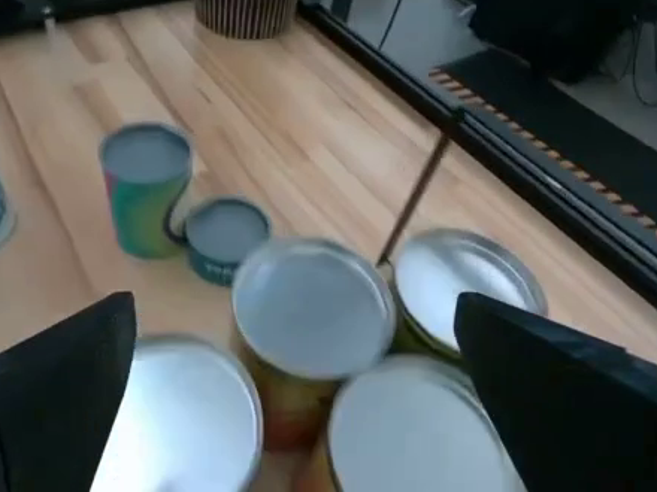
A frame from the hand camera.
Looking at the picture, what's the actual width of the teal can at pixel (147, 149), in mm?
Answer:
56
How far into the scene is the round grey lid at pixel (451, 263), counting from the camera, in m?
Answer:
0.223
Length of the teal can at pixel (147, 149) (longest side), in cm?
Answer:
10.3
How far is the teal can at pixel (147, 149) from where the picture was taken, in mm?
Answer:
350
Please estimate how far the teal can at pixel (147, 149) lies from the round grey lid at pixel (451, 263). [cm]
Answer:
22.4
